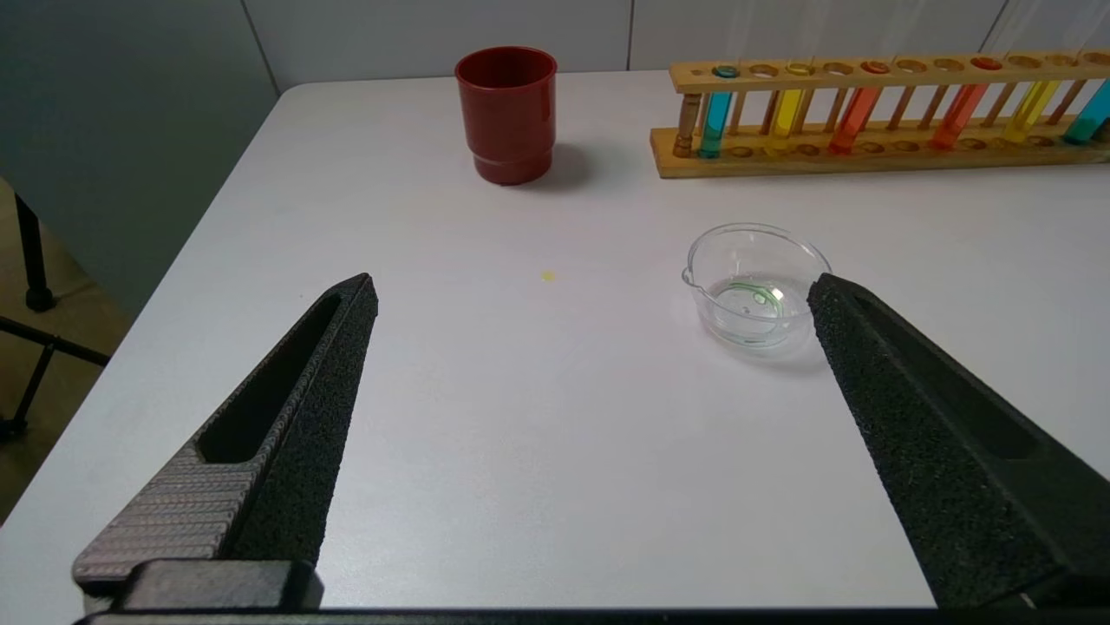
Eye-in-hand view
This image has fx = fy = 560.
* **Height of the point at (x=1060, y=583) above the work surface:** 21 centimetres
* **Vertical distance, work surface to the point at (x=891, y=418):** 20 centimetres
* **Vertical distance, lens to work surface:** 28 centimetres
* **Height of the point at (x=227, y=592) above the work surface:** 22 centimetres
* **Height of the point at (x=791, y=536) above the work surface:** 0 centimetres
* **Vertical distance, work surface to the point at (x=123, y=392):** 0 centimetres
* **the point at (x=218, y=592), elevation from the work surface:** 22 centimetres
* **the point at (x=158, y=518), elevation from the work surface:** 22 centimetres
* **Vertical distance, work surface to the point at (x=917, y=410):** 21 centimetres
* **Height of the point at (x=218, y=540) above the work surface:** 22 centimetres
